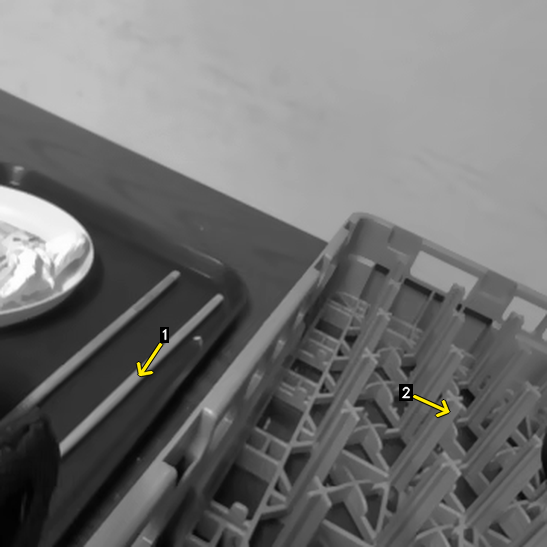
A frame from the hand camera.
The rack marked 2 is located 23.0 centimeters from the end effector's fingertips.
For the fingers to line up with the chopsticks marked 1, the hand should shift 10.0 centimeters left.
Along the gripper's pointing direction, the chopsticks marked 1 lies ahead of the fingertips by 19.4 centimeters.
